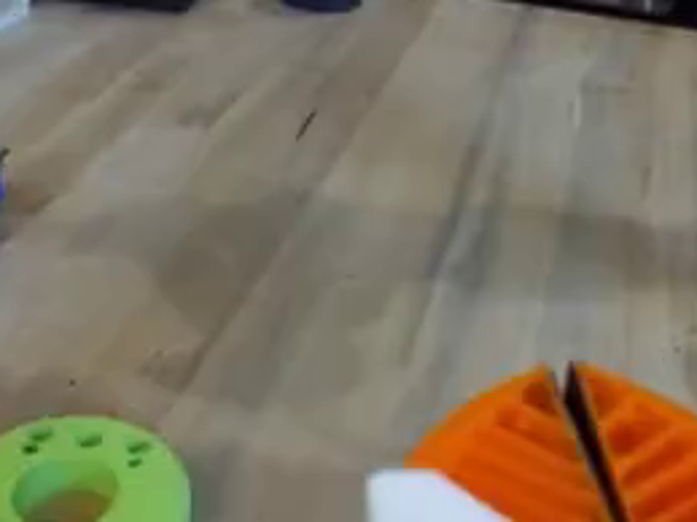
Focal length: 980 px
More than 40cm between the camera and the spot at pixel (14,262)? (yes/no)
yes
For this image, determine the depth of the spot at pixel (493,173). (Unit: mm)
about 639mm
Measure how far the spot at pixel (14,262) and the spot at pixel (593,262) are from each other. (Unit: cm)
about 31.4cm
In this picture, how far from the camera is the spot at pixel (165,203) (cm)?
about 57.3cm
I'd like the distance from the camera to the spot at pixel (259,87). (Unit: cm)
about 72.6cm
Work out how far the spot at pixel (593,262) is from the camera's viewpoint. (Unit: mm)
about 554mm
